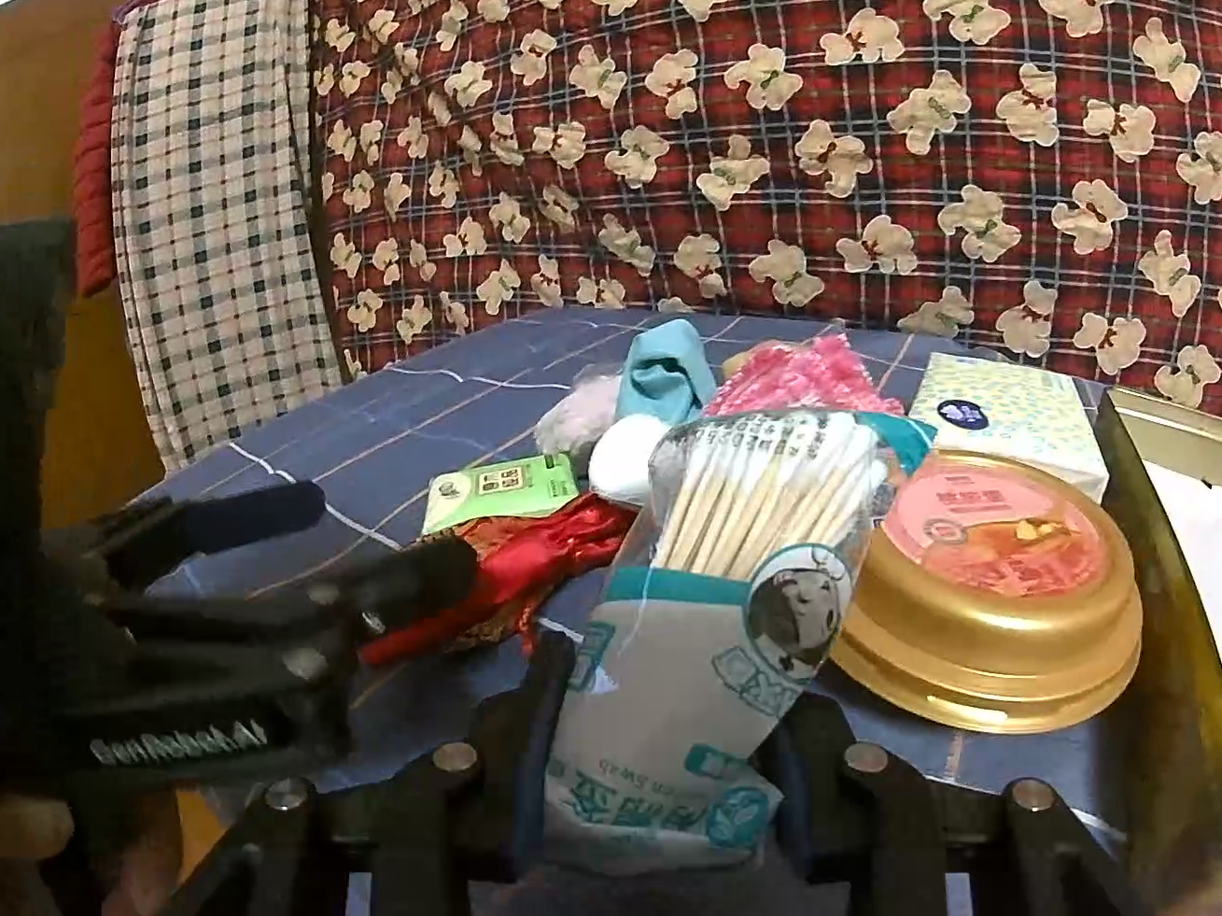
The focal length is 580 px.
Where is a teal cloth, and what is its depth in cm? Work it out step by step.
Location: (666, 380)
Edge pixels: (625, 366), (713, 377)
Size in the image = sqrt((713 - 625)**2 + (377 - 366)**2) = 89 px
Real size ~ 3.4 cm
Depth = focal length * real size / size in the image = 580 * 3.4 / 89 = 22.2 cm
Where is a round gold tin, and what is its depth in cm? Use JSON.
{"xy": [962, 655], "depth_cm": 12.1}
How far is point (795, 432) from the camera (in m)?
0.109
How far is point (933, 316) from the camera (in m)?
0.480
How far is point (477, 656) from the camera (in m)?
0.188
